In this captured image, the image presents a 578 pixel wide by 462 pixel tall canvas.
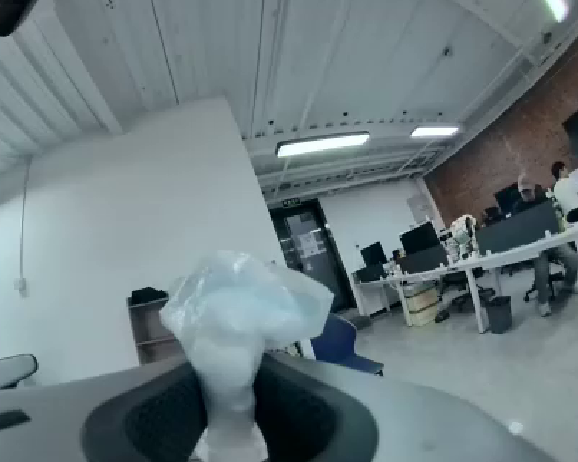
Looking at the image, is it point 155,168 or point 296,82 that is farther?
point 296,82

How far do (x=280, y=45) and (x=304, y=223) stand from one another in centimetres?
319.4

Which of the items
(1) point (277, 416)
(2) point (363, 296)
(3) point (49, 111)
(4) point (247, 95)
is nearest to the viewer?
(1) point (277, 416)

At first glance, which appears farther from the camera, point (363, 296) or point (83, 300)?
point (363, 296)

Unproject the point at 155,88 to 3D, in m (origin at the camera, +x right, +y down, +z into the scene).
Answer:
(-1.004, -1.194, 1.344)

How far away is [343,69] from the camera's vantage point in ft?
6.32

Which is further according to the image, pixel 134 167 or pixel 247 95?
pixel 247 95

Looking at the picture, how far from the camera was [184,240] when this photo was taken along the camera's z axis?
1.22 meters

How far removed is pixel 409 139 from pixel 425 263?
2362 mm

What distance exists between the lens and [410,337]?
8.248 ft

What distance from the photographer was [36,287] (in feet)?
2.68

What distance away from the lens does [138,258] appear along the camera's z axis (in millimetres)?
1109

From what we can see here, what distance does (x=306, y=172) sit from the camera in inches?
134.11

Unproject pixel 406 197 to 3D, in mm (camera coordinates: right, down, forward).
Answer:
(2757, -784, 4959)

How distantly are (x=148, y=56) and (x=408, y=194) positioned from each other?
213.32 inches

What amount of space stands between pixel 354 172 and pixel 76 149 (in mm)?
4339

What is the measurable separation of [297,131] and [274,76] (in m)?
0.82

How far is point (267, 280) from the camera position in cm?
9.7

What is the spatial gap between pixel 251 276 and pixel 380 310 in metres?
4.60

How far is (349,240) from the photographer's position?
14.211ft

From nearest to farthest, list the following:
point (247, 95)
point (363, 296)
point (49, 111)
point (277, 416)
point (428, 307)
point (277, 416) < point (49, 111) < point (247, 95) < point (428, 307) < point (363, 296)

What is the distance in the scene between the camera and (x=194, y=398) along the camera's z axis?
2.79 inches

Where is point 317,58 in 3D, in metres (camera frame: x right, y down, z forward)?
(0.335, -1.551, 1.713)
